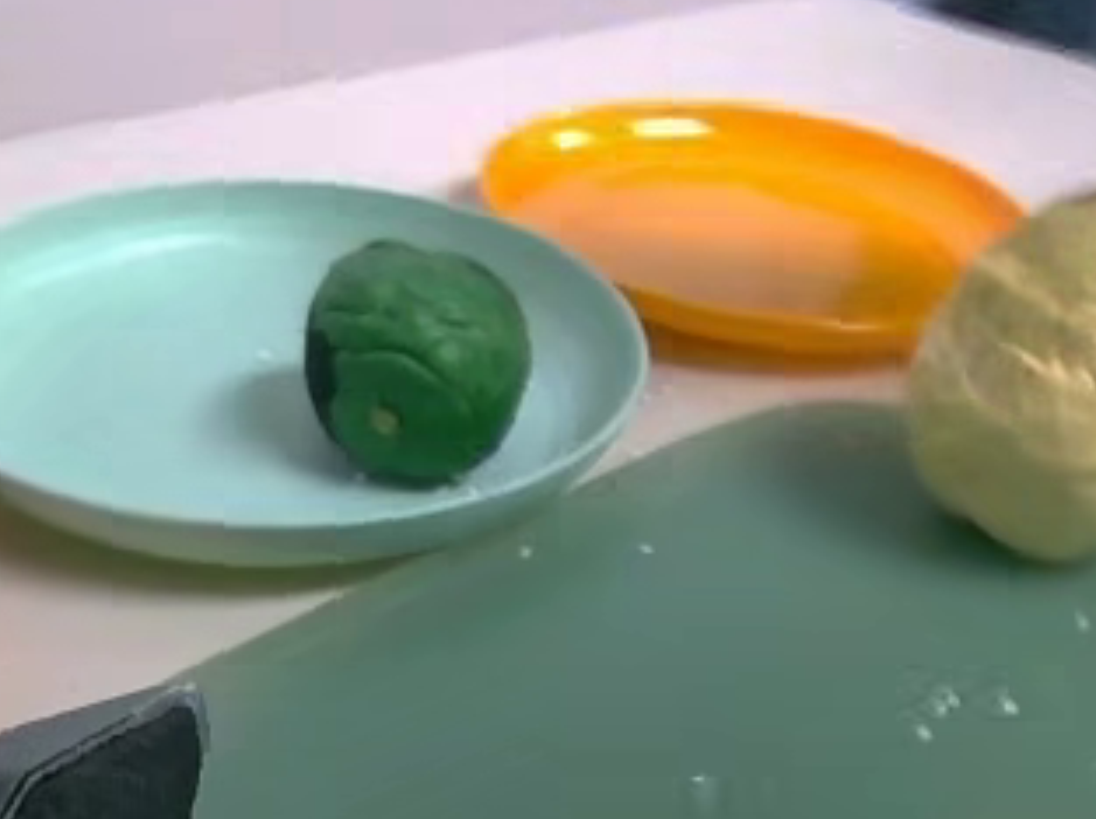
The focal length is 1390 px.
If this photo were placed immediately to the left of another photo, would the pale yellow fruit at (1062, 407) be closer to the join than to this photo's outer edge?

Yes

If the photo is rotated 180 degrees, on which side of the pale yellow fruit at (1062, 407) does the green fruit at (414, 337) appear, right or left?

Right

